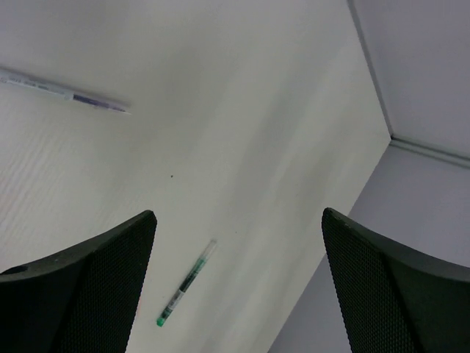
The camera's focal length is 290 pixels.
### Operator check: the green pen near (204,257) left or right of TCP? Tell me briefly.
Hmm, left.

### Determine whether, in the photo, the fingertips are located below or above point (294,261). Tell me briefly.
The fingertips appear above point (294,261) in the photo.

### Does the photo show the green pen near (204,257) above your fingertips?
No.

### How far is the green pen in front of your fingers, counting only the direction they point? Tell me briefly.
The green pen is 10.2 centimetres ahead.

